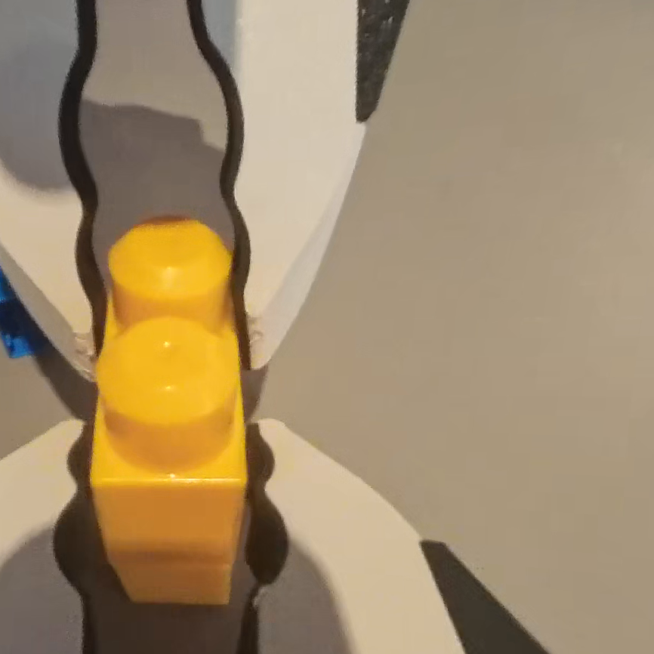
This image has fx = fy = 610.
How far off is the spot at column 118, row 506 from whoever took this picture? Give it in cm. 11.1 centimetres
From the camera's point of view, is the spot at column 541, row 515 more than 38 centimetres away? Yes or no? no
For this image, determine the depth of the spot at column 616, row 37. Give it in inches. 15.2 inches
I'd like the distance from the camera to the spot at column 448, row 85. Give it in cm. 35.1 centimetres
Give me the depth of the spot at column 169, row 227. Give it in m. 0.131 metres
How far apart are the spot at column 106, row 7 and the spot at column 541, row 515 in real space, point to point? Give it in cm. 34.7 centimetres
